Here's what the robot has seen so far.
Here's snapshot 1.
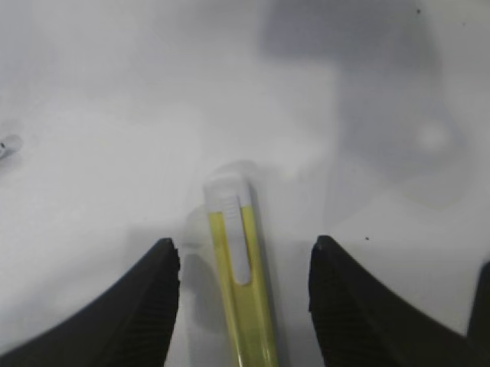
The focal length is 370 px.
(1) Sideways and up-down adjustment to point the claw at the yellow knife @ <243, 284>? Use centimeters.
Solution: Right by 0.0 cm, then down by 1.5 cm
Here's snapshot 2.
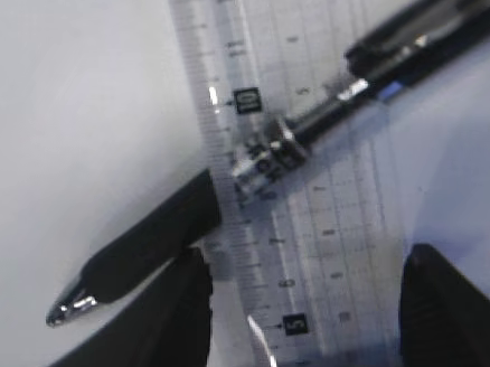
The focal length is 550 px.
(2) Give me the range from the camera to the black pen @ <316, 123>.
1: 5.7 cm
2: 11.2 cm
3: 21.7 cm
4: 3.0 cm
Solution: 2
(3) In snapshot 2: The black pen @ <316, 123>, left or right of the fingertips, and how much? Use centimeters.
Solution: Right by 0.3 cm
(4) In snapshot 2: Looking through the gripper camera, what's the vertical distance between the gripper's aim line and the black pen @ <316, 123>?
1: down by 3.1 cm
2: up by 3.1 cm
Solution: 2
